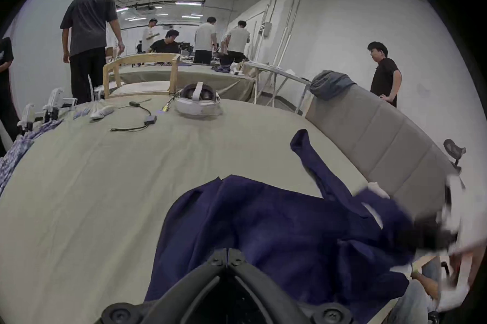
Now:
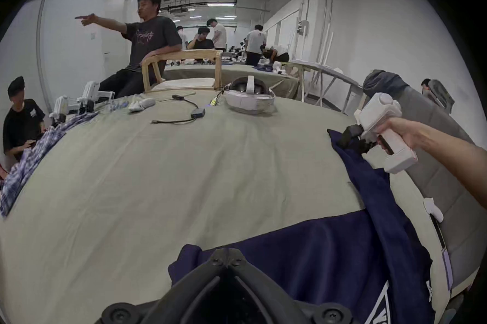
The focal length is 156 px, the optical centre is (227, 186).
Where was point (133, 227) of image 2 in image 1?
[101, 216]
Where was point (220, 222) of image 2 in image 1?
[163, 207]
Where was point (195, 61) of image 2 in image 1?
[156, 63]
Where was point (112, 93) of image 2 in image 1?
[75, 100]
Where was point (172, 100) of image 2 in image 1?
[129, 107]
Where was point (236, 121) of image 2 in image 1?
[182, 126]
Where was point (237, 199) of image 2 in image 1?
[176, 190]
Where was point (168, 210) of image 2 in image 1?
[125, 201]
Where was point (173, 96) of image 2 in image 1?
[130, 103]
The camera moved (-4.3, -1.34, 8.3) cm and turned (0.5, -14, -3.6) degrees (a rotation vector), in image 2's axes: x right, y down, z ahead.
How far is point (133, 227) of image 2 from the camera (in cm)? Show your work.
In image 1: (101, 216)
Lens distortion: too large to triangulate
Estimated depth ~ 19.3 cm
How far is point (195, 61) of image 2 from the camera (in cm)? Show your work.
In image 1: (156, 63)
Lens distortion: too large to triangulate
Estimated depth ~ 202.1 cm
